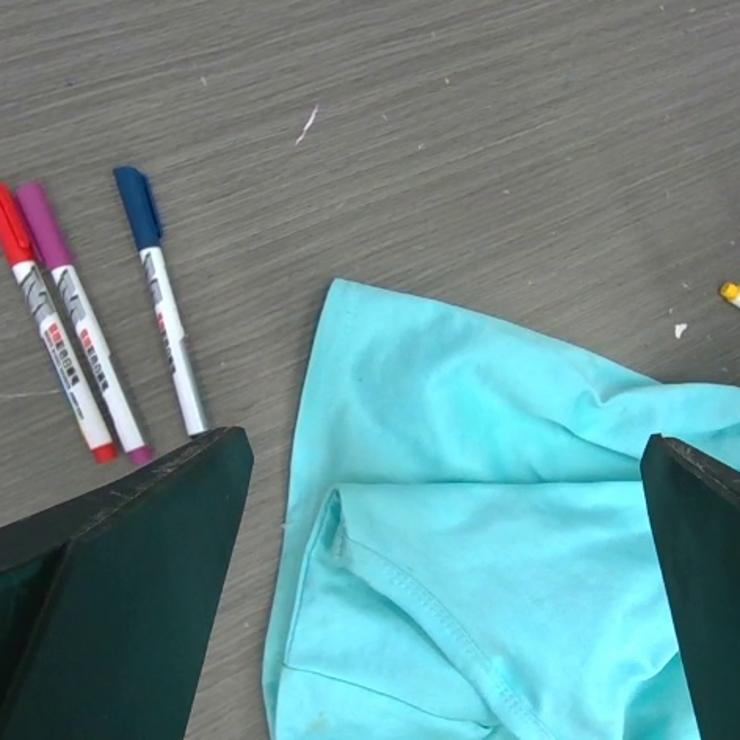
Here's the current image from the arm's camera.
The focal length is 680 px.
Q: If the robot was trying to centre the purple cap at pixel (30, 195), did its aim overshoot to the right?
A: yes
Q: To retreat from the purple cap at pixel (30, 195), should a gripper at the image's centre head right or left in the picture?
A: right
